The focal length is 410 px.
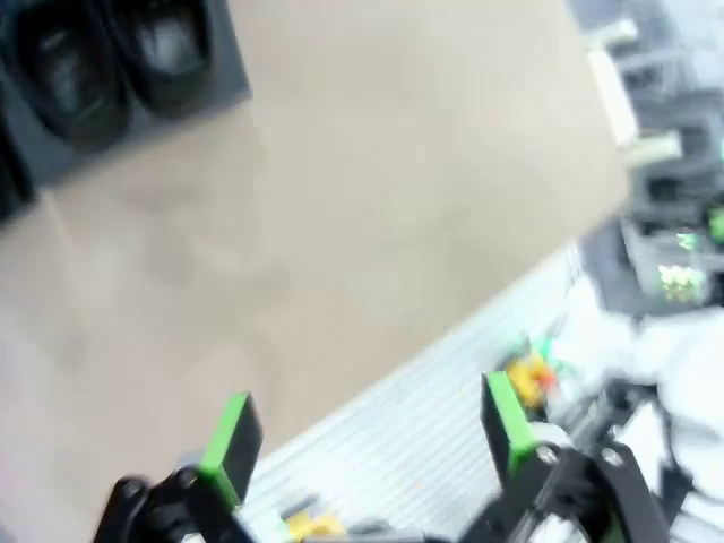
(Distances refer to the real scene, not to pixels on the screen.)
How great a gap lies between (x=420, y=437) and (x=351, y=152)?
1.692 ft

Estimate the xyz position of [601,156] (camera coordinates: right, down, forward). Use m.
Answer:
(0.448, -0.231, 0.667)

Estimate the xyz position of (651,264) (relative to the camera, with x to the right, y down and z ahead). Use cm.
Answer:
(191.8, -9.5, 228.8)

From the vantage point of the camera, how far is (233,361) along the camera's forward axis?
0.412 meters

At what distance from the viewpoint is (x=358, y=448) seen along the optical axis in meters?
0.650

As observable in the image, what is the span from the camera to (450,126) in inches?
19.99

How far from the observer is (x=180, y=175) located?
0.373 metres

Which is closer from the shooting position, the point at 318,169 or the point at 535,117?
the point at 318,169

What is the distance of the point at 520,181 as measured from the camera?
57.0cm

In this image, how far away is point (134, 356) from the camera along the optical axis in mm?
365

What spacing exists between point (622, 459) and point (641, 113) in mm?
3020

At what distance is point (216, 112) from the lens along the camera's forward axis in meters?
0.381

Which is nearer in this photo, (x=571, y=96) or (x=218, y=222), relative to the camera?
(x=218, y=222)

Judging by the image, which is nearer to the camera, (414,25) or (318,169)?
(318,169)

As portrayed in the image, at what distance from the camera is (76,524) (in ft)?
1.089

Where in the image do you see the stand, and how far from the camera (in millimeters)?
(229, 70), 320 millimeters

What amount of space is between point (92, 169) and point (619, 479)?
44.4 centimetres

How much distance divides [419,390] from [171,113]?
0.574 m
